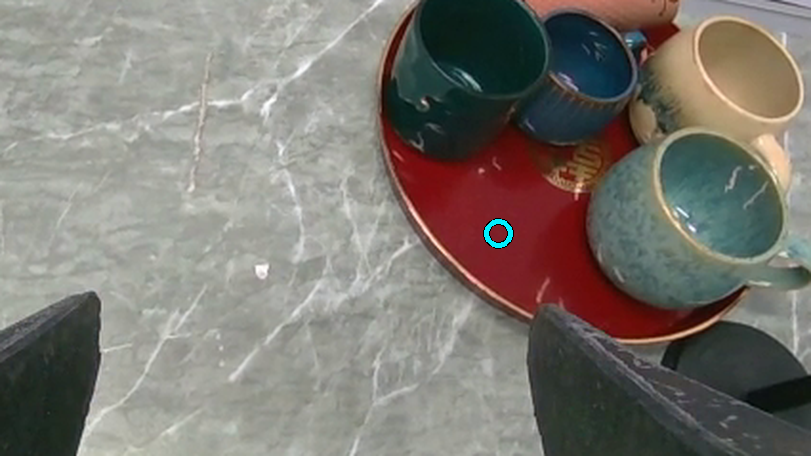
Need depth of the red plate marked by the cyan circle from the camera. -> 0.492 meters
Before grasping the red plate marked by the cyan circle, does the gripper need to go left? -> no
